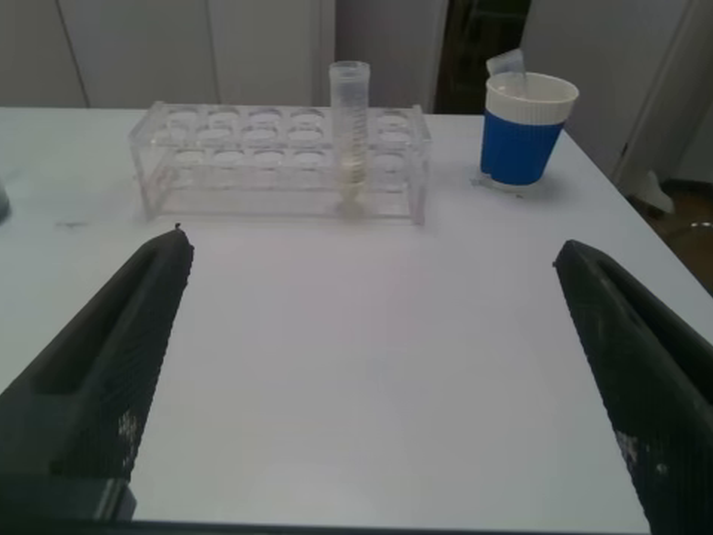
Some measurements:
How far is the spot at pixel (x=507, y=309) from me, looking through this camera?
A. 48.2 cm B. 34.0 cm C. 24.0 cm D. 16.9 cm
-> B
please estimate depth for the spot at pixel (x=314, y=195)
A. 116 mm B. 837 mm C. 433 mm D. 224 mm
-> C
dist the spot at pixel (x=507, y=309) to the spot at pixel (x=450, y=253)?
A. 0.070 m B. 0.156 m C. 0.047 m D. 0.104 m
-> A
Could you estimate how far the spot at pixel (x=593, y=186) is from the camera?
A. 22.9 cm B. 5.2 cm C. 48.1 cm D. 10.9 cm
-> C
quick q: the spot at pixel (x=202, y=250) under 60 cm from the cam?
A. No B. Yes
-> B
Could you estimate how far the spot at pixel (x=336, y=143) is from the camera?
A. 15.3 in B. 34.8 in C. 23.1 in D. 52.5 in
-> A
